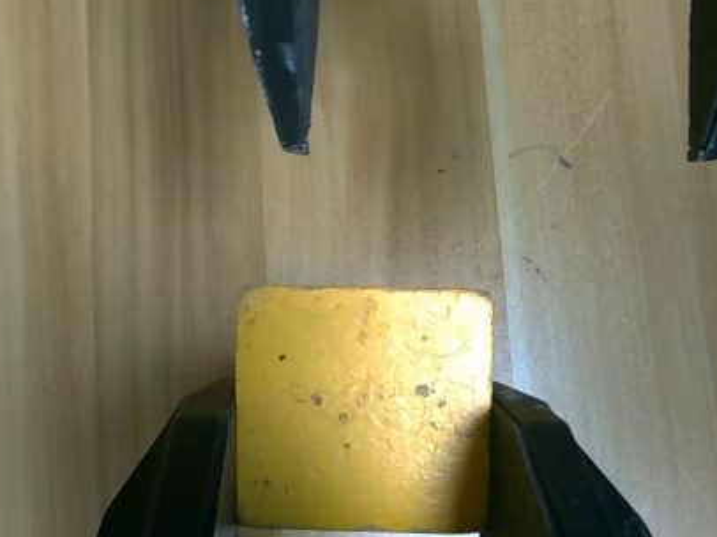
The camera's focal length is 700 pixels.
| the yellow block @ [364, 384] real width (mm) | 39 |
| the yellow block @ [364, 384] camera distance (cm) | 11 |
